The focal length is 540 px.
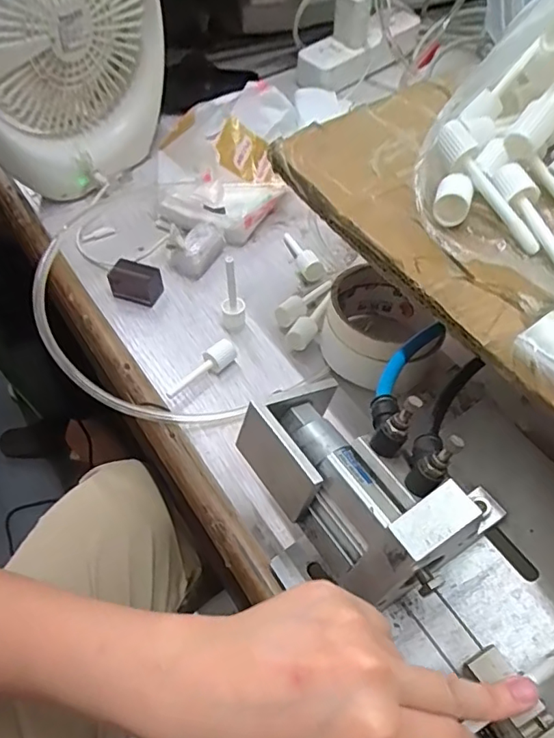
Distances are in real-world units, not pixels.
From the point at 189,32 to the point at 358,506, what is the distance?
0.703 meters

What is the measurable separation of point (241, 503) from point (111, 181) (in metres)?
0.380

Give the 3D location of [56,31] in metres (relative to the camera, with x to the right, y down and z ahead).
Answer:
(-0.176, -0.257, 0.478)

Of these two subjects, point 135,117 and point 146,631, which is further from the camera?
point 135,117

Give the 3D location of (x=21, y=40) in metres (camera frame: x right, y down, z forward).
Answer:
(-0.197, -0.242, 0.462)

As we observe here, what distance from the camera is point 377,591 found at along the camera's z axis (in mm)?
238

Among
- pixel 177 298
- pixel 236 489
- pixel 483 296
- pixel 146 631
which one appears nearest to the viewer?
pixel 146 631

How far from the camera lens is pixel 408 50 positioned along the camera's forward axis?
734 millimetres

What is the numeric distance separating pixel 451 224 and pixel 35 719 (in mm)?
414

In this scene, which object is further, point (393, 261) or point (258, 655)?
point (393, 261)

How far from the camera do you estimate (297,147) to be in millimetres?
372

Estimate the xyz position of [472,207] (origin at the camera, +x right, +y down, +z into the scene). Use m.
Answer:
(0.104, -0.081, 0.313)

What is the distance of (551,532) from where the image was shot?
27.6 centimetres

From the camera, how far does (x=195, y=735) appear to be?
0.564ft

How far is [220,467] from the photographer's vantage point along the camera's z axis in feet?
1.217

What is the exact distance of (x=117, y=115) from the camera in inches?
22.51

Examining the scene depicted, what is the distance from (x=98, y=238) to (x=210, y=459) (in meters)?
0.270

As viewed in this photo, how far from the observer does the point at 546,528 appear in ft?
0.912

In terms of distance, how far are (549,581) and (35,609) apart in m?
0.254

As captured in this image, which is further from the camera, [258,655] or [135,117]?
[135,117]

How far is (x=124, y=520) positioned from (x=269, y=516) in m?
0.128

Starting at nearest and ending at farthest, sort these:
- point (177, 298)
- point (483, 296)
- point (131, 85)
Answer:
1. point (483, 296)
2. point (177, 298)
3. point (131, 85)

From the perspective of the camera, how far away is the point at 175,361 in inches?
16.93
